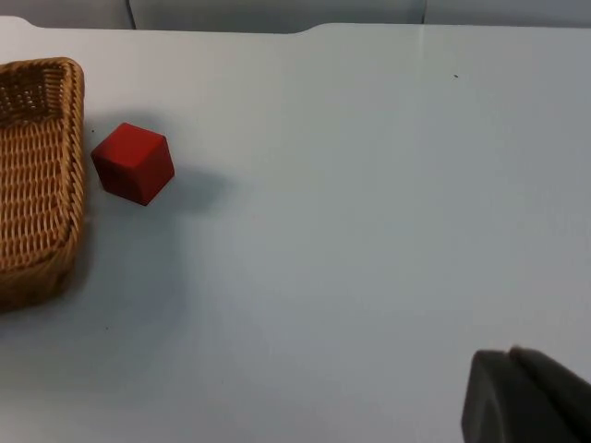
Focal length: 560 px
> For a two-finger grasp, how wide is the cube?
Approximately 3.1 inches.
> how far away is the cube from the camera in this shot
Approximately 19.8 inches.
> Where along the depth axis is the basket, counting from the camera?
Approximately 21.6 inches.
